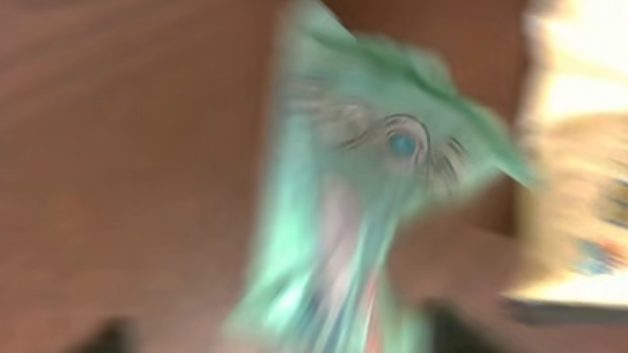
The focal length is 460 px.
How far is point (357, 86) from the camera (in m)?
0.230
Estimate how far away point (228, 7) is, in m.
0.244
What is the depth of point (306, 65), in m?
0.238
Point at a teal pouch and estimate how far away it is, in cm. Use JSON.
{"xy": [389, 148], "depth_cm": 22.8}
